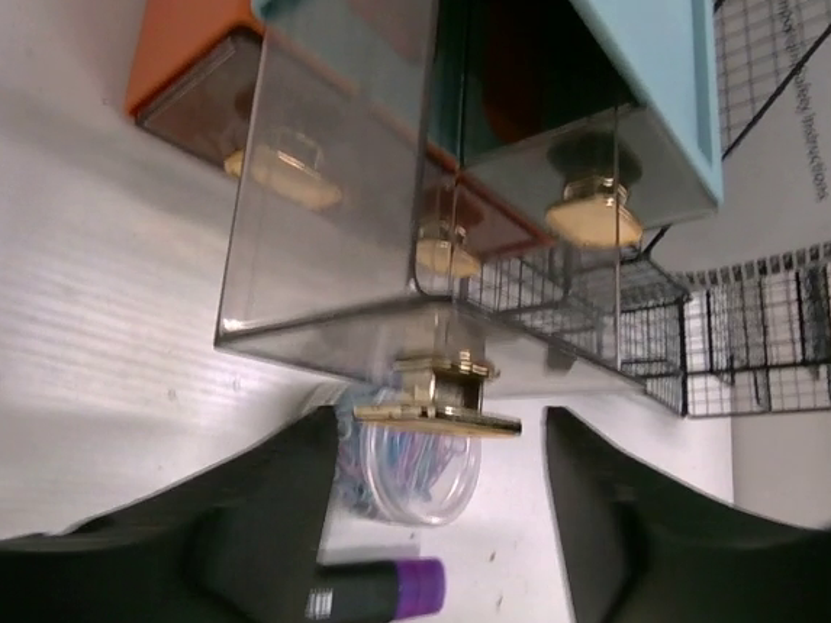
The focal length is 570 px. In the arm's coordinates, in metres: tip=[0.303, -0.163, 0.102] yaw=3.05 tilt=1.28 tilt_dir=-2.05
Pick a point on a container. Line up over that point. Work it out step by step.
Container: pixel (399, 477)
Spot straight below the gripper: (437, 417)
Offset right in the picture ≈ 0.039 m, ignoring height (the point only appears left of the landing spot because of the viewpoint)
Offset up in the picture ≈ -0.016 m
Picture right, in the arm's axes = (cos(yaw), sin(yaw)) = (cos(3.05), sin(3.05)) = (-0.996, 0.091)
Picture up, in the arm's axes = (-sin(yaw), cos(yaw)) = (-0.091, -0.996)
Move = offset right × picture right + offset up × picture up = 0.039 × (-0.996, 0.091) + (-0.016) × (-0.091, -0.996) = (-0.037, 0.019) m
Target = tip + move = (0.303, -0.163) + (-0.037, 0.019) = (0.266, -0.144) m
Distance to move = √((-0.037)² + 0.019²) = 0.042 m
Lined up before the move (within 0.02 m)? 0.042 ≥ 0.02, so no
